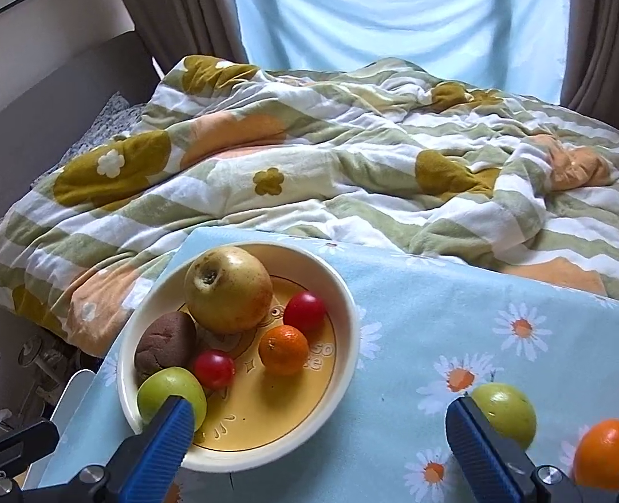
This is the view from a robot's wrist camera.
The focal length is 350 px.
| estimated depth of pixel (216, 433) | 228 millimeters |
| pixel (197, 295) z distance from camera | 256 millimeters |
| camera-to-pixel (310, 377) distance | 249 millimeters |
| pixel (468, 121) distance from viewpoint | 847 millimeters |
